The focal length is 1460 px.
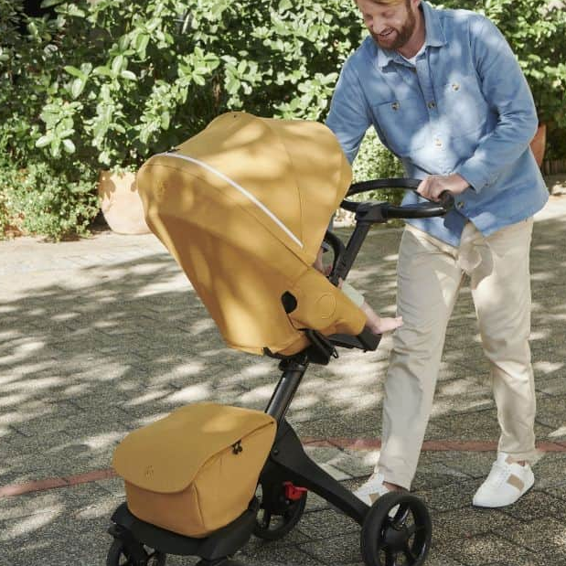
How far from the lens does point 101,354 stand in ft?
25.1

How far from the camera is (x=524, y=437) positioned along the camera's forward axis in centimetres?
504

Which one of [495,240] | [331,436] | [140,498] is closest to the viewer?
[140,498]

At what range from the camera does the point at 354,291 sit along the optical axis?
13.9 ft

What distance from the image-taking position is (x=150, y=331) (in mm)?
8174

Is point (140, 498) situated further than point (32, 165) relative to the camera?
No

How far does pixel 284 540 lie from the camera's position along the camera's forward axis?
478cm

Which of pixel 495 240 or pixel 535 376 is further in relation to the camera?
pixel 535 376

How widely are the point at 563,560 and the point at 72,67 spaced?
24.7 ft

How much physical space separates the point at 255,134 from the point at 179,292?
5365 mm

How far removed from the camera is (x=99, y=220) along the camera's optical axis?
484 inches

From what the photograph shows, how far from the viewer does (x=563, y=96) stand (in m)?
13.4

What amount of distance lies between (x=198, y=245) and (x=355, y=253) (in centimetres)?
54

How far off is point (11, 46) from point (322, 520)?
25.1 ft

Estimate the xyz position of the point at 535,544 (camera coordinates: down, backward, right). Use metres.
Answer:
(0.83, -4.67, 0.80)

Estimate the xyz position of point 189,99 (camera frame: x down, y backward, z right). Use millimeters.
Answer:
(-1473, -11682, -747)

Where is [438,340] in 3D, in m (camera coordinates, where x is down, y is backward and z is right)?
(0.19, -4.73, 0.50)

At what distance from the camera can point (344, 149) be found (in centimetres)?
468

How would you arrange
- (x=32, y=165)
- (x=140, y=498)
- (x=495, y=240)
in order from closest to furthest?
(x=140, y=498)
(x=495, y=240)
(x=32, y=165)

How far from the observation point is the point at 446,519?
4.93m

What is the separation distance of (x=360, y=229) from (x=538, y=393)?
249 centimetres

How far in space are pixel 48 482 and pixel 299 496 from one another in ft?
3.98

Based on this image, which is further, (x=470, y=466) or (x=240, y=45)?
(x=240, y=45)
